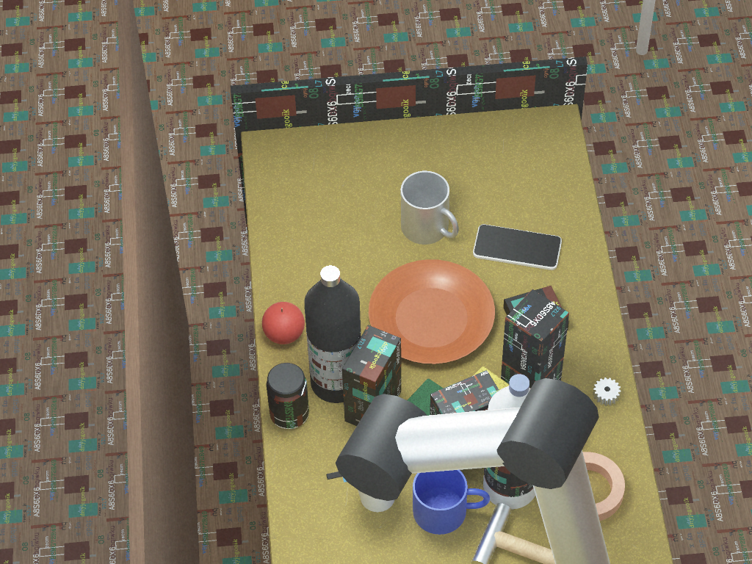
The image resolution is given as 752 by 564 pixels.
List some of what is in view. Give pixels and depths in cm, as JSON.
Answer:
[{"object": "box", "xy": [371, 371], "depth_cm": 297.5}, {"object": "plate", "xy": [433, 310], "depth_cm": 323.4}]

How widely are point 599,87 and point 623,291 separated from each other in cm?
58.2

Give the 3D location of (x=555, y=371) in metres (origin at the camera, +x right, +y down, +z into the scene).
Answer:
(0.296, 0.147, 3.097)

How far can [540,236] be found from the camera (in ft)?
10.883

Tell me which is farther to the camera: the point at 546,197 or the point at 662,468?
the point at 662,468

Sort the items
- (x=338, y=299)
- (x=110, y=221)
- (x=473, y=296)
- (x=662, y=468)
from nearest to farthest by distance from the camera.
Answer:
(x=338, y=299) → (x=473, y=296) → (x=662, y=468) → (x=110, y=221)

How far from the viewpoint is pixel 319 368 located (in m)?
3.058

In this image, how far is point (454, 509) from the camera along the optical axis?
2.932m

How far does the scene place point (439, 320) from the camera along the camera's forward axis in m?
3.221

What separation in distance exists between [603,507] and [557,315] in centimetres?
31.5

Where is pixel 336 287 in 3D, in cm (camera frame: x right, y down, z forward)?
(-6.1, 0.9, 291.4)

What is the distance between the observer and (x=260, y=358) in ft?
10.456

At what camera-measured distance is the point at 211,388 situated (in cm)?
391.6

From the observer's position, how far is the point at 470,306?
3.233 metres

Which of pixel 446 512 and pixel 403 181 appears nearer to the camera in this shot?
pixel 446 512

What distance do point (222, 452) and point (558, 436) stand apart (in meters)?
1.551

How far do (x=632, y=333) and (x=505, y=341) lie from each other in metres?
1.002

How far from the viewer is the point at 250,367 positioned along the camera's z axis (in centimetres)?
394.4
